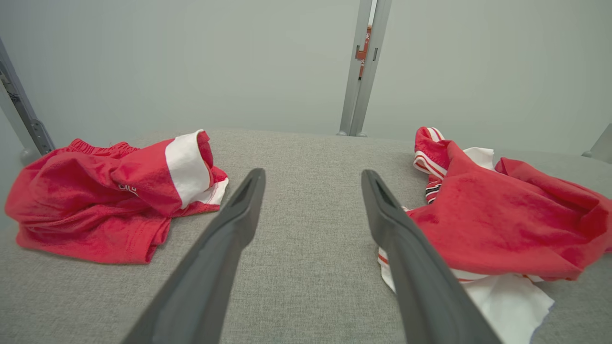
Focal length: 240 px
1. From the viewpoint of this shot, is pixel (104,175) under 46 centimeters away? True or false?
true
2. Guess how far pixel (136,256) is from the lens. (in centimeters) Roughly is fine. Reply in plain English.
The z-distance from the camera to pixel (136,256) is 19 centimeters.
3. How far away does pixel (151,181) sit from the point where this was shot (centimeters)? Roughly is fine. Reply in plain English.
In camera coordinates, pixel (151,181) has a depth of 20 centimeters.
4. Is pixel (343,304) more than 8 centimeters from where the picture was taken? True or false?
true
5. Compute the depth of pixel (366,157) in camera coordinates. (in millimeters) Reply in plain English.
The distance from the camera to pixel (366,157) is 368 millimeters.
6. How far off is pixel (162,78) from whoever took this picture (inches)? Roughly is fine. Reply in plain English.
Pixel (162,78) is at a depth of 26 inches.
